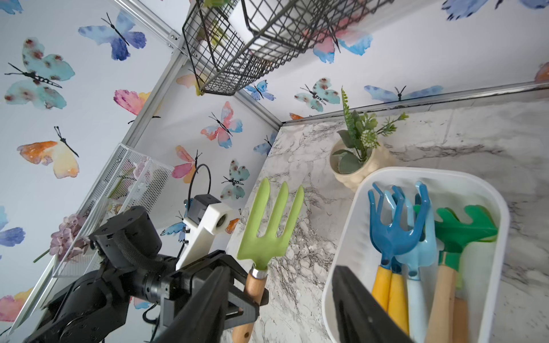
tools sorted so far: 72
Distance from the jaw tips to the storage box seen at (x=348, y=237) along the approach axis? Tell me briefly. Approximately 165mm.
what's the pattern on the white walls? colourful butterflies
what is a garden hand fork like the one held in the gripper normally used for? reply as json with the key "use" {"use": "loosening soil and weeding"}
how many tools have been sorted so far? 72 tools
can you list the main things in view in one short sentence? there's a robot gripper holding a green fork, a white bin of colourful garden tools, a potted plant, wire baskets and some flowers.
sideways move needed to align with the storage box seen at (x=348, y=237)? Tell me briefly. About 112mm to the right, I think.
